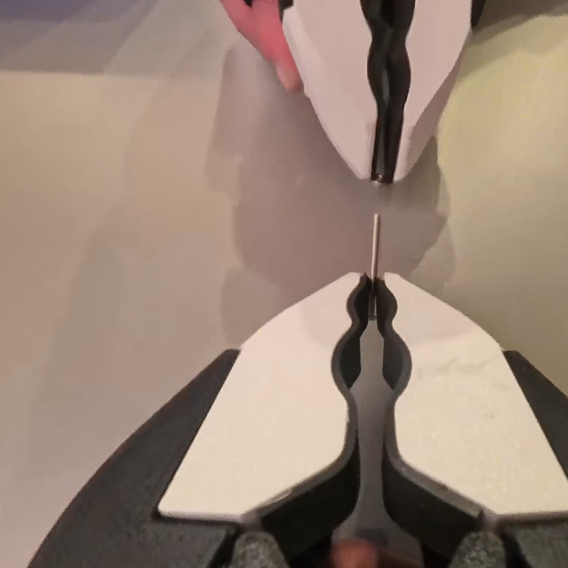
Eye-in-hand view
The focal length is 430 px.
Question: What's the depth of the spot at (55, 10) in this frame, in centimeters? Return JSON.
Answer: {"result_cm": 26.7}

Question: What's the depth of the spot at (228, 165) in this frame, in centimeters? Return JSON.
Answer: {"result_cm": 21.1}

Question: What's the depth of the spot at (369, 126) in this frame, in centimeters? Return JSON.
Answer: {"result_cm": 14.4}

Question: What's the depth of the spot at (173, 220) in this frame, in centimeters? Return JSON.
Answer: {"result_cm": 20.1}

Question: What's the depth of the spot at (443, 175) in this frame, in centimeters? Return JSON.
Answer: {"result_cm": 19.4}

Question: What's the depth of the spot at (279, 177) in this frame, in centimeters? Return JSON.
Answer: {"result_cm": 20.4}

